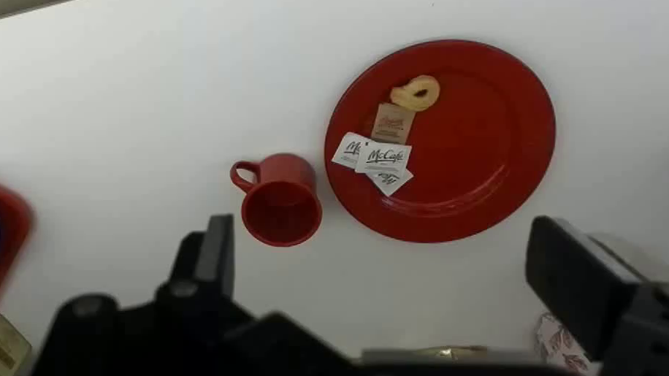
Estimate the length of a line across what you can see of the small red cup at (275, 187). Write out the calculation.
Actual size: about 11.0 cm
Endpoints: (269, 156), (287, 246)
Size in pixels = sqrt((287 - 269)^2 + (246 - 156)^2) = 92 px
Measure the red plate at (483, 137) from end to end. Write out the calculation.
Actual size: about 25.7 cm
Endpoints: (325, 141), (553, 141)
Size in pixels = 553 - 325 = 228 px
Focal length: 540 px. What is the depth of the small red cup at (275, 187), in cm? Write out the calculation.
Depth = focal length * actual size / size in pixels = 540 * 11.0 / 92 = 64.6 cm
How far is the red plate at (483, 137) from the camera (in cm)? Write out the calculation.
Depth = focal length * actual size / size in pixels = 540 * 25.7 / 228 = 60.9 cm
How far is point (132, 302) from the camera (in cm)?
79.5
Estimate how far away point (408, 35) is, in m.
0.578
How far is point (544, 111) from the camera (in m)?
0.589
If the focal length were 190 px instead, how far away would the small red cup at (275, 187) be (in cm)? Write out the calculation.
Depth = focal length * actual size / size in pixels = 190 * 11.0 / 92 = 22.7 cm
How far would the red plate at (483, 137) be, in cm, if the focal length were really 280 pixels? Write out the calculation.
Depth = focal length * actual size / size in pixels = 280 * 25.7 / 228 = 31.6 cm
